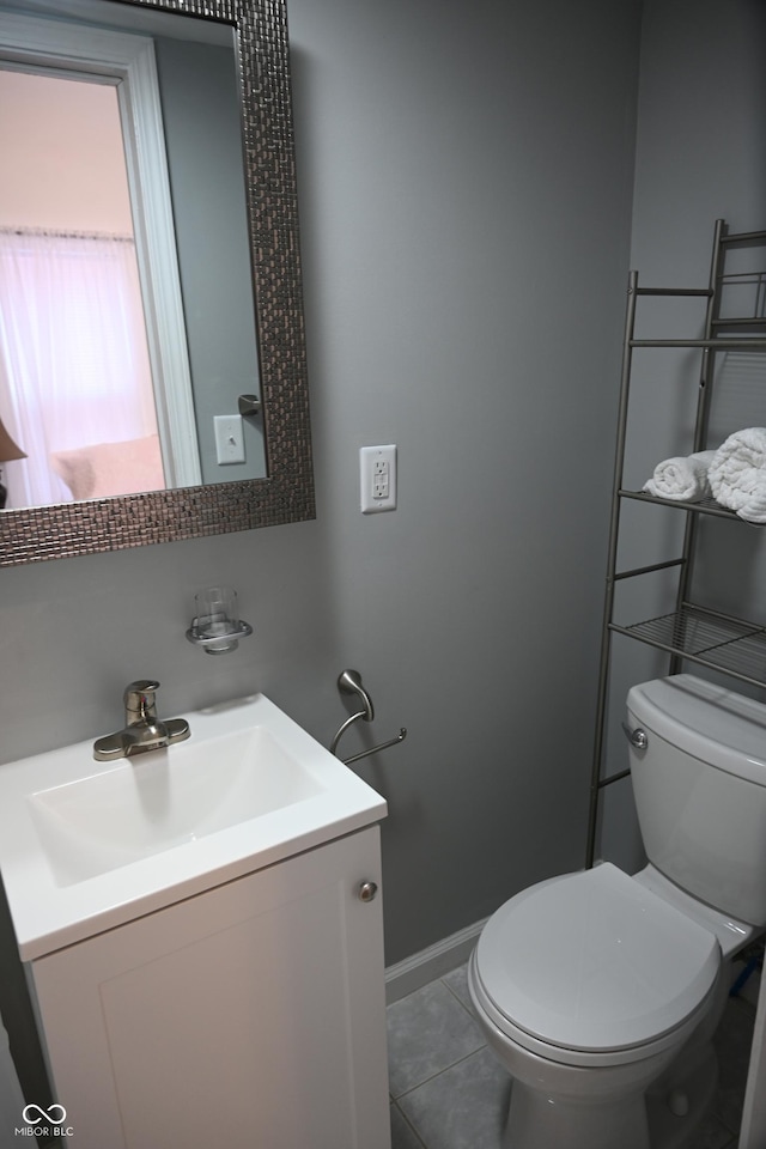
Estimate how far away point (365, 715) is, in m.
1.500
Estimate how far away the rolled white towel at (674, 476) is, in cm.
147.7
